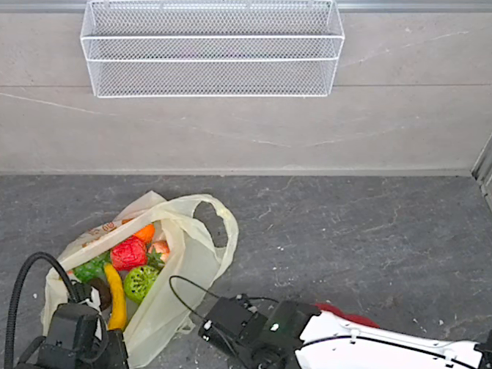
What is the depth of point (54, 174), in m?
1.232
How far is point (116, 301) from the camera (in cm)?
99.0
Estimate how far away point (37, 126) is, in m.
1.158
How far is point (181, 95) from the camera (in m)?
0.959
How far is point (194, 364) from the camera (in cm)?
93.9
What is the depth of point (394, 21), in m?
0.987
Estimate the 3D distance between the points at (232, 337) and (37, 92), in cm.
69.5
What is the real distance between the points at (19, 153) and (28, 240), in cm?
22.8
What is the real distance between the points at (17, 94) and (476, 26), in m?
0.900
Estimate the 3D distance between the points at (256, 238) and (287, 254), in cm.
7.2
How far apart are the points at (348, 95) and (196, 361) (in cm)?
61.2
